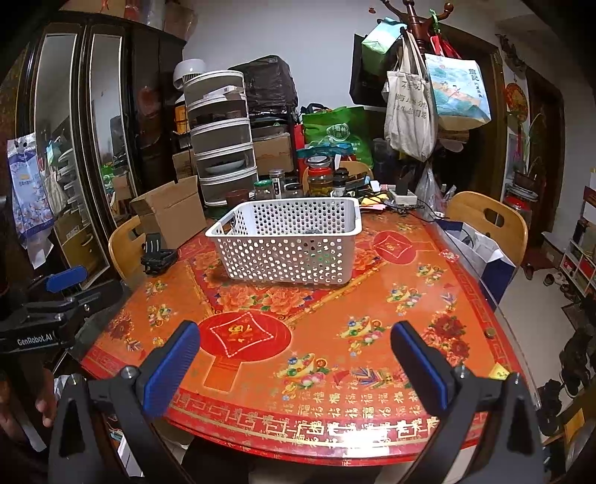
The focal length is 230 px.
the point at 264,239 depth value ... 40.2 cm
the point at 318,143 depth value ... 113.8 cm
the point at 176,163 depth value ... 117.8 cm
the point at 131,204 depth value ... 57.7 cm
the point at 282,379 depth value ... 28.8 cm
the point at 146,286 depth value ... 51.4 cm
